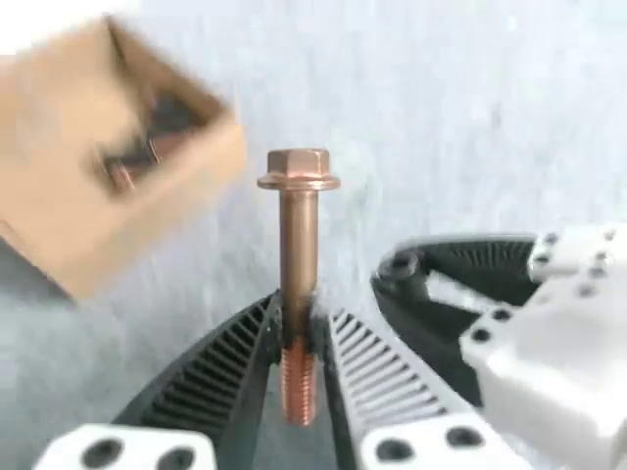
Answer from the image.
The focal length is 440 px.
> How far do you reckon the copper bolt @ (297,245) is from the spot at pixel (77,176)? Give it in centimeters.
24.8 cm
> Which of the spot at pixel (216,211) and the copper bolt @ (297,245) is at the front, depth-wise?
the copper bolt @ (297,245)
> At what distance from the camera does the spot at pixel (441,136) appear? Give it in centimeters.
33.9 cm
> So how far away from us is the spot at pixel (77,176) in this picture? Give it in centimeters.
30.9 cm
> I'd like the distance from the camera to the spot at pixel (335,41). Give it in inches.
14.9 in
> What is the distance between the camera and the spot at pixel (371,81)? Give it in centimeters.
36.0 cm
